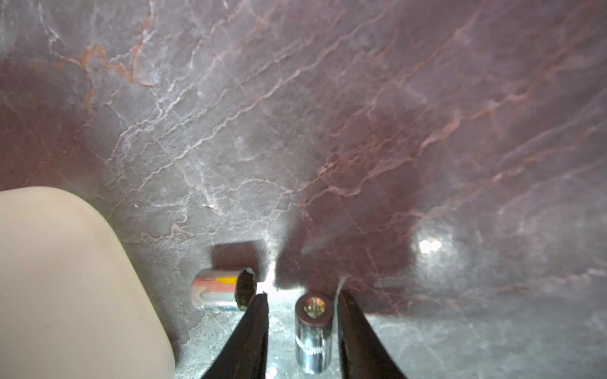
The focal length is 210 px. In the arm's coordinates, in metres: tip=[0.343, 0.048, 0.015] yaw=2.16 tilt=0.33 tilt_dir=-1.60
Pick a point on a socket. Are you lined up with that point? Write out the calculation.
Socket: at (313, 331)
Where the gripper would land: (301, 307)
Gap right in the picture ≈ 0.007 m
Gap up in the picture ≈ -0.001 m
Picture right, in the arm's axes = (cos(yaw), sin(yaw)) = (cos(2.16), sin(2.16)) = (-0.556, 0.831)
Picture up, in the arm's axes = (-sin(yaw), cos(yaw)) = (-0.831, -0.556)
Move = gap right × picture right + gap up × picture up = 0.007 × (-0.556, 0.831) + (-0.001) × (-0.831, -0.556) = (-0.003, 0.006) m
Target = tip + move = (0.343, 0.048) + (-0.003, 0.006) = (0.340, 0.054) m
Distance to move = √((-0.003)² + 0.006²) = 0.007 m
Lined up (within 0.02 m)? 0.007 < 0.02, so yes
